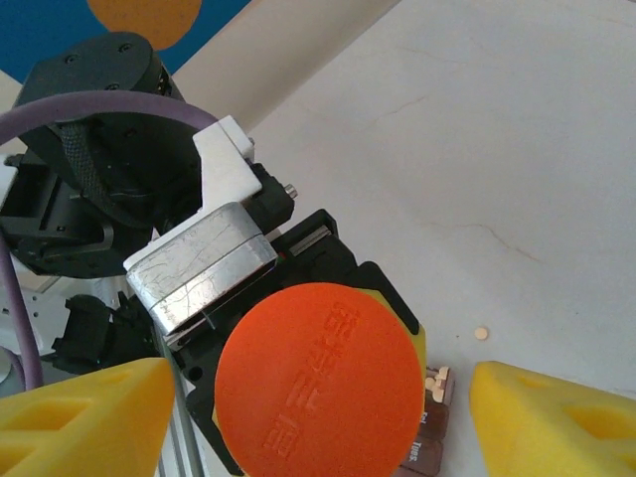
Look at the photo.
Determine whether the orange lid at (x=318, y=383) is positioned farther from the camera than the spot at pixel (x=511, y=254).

no

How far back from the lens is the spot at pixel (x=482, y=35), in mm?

522 mm

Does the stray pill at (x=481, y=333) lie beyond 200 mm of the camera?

yes

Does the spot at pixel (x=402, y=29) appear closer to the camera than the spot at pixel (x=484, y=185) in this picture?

no

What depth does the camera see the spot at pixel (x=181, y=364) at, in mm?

172 mm

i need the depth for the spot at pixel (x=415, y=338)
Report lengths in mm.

170 mm

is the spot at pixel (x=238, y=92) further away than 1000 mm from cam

no

